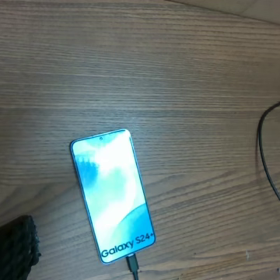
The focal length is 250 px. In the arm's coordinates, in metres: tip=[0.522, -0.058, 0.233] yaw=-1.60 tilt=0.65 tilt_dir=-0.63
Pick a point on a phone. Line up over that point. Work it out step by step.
Phone: pixel (115, 198)
Going straight down, the gripper lands at: (83, 180)
Error right in the image ~ 0.040 m
Error up in the image ~ -0.023 m
Image right, in the arm's axes = (cos(yaw), sin(yaw)) = (cos(-1.60), sin(-1.60)) = (-0.029, -1.000)
Image up, in the arm's axes = (-sin(yaw), cos(yaw)) = (1.000, -0.029)
Move = error right * image right + error up * image up = 0.040 * (-0.029, -1.000) + (-0.023) * (1.000, -0.029) = (-0.024, -0.039) m
Target = tip + move = (0.522, -0.058) + (-0.024, -0.039) = (0.498, -0.097) m
Distance to move = sqrt((-0.024)**2 + (-0.039)**2) = 0.046 m
Lined up before the move (within 0.02 m)? 0.046 >= 0.02, so no
